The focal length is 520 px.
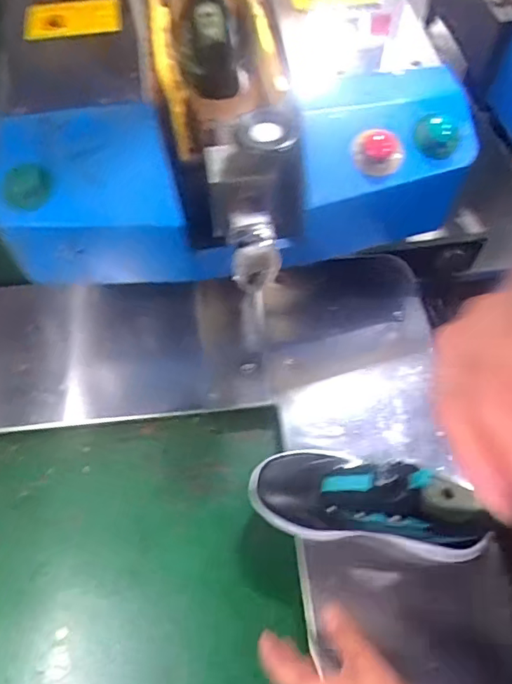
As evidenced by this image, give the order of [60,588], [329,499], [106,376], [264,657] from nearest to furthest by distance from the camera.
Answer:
[264,657] → [329,499] → [60,588] → [106,376]

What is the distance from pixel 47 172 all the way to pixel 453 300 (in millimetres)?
846

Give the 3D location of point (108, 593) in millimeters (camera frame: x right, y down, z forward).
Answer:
(-176, 300, 625)

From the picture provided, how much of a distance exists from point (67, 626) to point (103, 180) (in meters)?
0.515

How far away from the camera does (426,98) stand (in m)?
0.616

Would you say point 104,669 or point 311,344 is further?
point 311,344

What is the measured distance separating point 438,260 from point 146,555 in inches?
26.48

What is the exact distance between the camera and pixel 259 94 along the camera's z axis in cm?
65.9

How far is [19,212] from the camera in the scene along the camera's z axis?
573 millimetres

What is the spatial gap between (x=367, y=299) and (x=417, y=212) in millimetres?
197

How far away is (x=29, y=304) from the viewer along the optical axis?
0.789 metres

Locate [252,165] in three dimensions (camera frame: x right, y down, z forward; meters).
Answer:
(-0.003, -0.189, 0.560)

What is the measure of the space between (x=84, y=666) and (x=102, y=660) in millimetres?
20

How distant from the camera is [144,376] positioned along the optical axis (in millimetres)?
757

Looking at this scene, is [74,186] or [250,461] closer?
[74,186]

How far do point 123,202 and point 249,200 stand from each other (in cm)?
14.4

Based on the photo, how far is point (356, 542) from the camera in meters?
0.635

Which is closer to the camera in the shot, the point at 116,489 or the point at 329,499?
the point at 329,499

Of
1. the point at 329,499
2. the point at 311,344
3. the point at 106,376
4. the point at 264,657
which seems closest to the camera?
the point at 264,657

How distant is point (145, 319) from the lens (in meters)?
0.767

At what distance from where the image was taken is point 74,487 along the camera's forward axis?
679mm

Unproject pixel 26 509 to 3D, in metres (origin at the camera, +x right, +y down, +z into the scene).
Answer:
(-0.292, 0.213, 0.667)

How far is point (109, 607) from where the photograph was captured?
61.9cm
